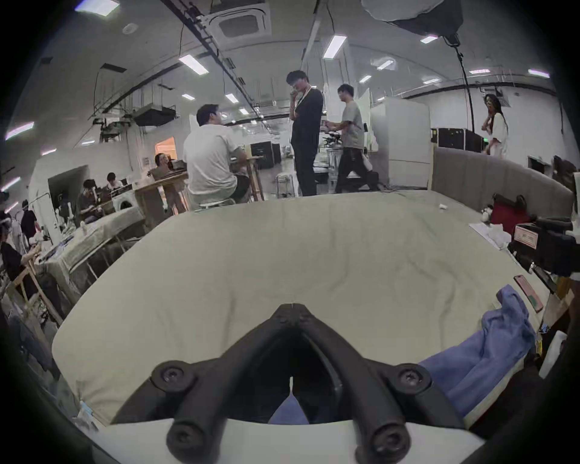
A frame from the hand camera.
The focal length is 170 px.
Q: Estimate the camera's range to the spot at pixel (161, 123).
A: 463.9 cm
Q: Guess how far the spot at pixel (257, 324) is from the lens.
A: 29.0 cm
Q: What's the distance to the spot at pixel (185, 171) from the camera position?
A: 161.0 cm
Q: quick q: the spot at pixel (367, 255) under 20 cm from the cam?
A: nope
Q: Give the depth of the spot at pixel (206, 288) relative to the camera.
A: 38.7 cm
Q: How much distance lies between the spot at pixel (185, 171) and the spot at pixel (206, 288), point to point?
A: 176.1 cm
